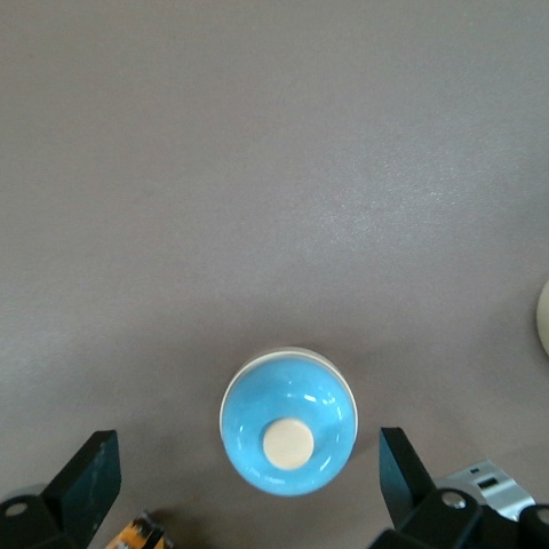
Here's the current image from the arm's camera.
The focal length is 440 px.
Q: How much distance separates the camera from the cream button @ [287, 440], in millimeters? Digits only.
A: 174
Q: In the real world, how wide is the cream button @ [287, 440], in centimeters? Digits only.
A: 2.0
